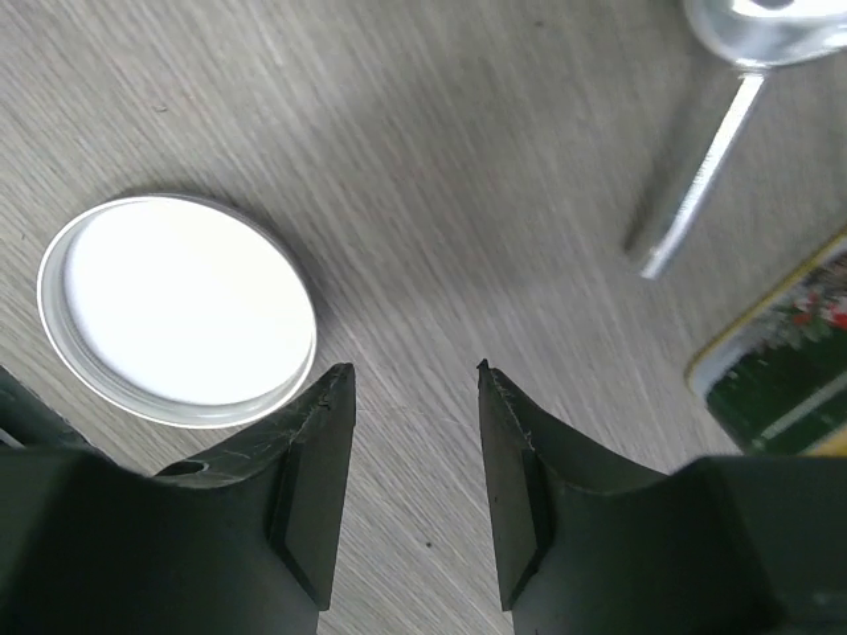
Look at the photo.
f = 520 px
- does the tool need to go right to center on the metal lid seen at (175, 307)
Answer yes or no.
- No
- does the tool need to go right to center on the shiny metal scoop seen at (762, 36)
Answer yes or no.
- Yes
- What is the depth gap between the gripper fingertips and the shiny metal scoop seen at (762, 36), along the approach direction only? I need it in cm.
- Approx. 5.7 cm
